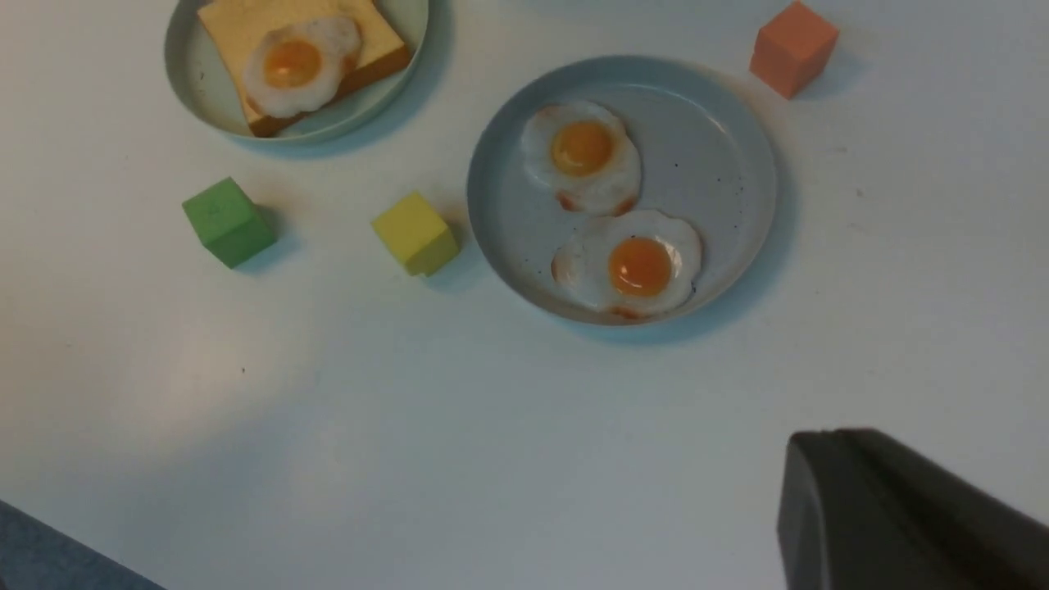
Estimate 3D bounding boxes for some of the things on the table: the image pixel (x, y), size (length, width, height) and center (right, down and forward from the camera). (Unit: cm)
yellow cube: [417, 237], [3.7, 3.5, 3.5], [-6.4, -3.2, 45.1] cm
green cube: [225, 221], [3.7, 3.7, 3.5], [-18.0, -4.4, 46.9] cm
gray plate: [708, 161], [18.4, 17.3, 1.7], [5.9, -6.8, 46.2] cm

